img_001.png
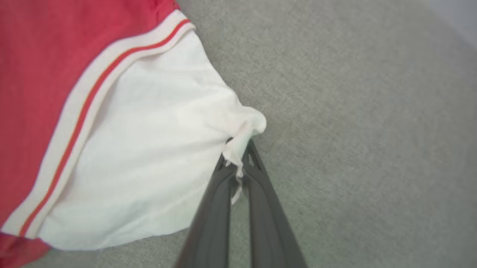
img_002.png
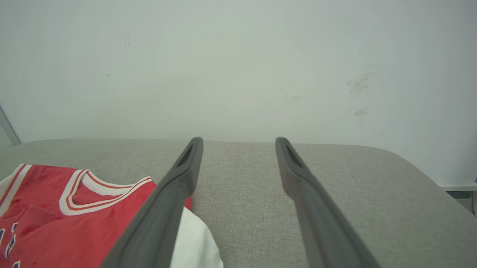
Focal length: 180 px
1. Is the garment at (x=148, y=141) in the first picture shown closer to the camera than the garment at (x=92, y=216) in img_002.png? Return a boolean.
true
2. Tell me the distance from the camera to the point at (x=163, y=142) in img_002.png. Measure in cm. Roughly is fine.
49 cm
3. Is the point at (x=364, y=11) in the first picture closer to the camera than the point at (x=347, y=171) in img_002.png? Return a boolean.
true
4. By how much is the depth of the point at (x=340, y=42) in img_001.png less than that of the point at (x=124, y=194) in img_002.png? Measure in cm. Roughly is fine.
12 cm
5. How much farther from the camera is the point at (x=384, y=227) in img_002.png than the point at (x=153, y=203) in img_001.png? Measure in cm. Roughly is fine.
11 cm
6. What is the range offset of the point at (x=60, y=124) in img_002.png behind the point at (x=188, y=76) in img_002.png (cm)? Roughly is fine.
15 cm
